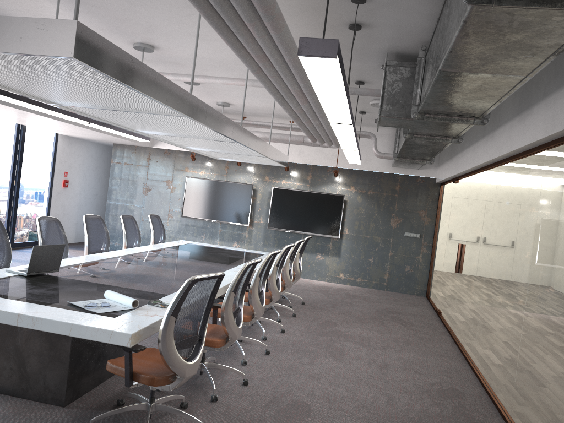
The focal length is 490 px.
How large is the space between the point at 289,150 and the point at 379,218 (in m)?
2.49

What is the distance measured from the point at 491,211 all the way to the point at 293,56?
3370 millimetres

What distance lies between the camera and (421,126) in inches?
211

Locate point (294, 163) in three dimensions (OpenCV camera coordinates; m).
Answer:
(0.29, -1.06, 10.91)

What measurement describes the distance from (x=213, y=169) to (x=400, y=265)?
4.69 m

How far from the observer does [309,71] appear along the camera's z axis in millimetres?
2808

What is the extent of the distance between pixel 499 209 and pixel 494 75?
8.53 ft

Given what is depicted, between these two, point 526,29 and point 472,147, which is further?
point 472,147

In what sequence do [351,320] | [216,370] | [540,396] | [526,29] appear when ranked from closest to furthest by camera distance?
[526,29]
[540,396]
[216,370]
[351,320]

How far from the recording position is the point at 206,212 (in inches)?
439

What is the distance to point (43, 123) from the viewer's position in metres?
8.79

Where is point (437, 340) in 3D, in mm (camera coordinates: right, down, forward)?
(2175, 1806, 6829)

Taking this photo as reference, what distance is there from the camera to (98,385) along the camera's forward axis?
4007mm

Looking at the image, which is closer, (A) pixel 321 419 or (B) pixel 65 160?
(A) pixel 321 419

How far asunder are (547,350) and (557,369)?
23 centimetres

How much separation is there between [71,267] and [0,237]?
0.76 meters

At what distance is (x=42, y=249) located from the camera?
14.4ft

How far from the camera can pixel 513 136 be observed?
481 cm

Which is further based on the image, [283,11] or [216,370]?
[216,370]

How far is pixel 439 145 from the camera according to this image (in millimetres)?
6620

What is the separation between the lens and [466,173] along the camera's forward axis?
7.52 meters

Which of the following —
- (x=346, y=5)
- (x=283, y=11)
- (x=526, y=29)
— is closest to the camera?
(x=526, y=29)

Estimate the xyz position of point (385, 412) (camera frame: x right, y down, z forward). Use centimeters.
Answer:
(88, 172, 418)
